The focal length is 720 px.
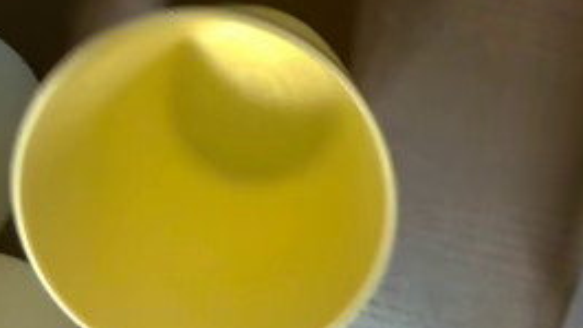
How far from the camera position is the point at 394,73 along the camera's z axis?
0.700 feet

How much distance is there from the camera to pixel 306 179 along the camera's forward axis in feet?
0.696

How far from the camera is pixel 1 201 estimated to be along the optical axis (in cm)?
17.9

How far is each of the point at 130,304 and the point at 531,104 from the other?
130 millimetres

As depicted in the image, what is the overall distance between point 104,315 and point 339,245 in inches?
2.18

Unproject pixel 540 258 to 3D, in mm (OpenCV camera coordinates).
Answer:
(81, 31, 230)

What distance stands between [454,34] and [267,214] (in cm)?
7.6

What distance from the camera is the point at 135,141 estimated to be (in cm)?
19.4

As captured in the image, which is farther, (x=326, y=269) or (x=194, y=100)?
(x=194, y=100)

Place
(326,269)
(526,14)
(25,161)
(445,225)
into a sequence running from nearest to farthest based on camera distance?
(25,161) < (326,269) < (526,14) < (445,225)

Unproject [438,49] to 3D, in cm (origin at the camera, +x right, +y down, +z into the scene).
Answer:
(4.4, -3.4, 21.0)

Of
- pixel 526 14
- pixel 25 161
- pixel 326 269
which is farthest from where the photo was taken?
pixel 526 14

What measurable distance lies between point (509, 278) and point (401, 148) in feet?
0.191

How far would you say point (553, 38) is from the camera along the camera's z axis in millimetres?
206

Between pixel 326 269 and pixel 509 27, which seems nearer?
pixel 326 269

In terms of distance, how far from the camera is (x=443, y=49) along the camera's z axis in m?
0.210

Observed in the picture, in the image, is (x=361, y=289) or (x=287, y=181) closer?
(x=361, y=289)

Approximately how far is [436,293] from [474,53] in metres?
0.081

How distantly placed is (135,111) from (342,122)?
60 mm

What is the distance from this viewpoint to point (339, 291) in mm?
153

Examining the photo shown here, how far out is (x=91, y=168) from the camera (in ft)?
0.549

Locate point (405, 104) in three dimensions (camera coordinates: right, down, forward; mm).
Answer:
(35, -18, 216)

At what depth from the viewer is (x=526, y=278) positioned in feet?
0.764
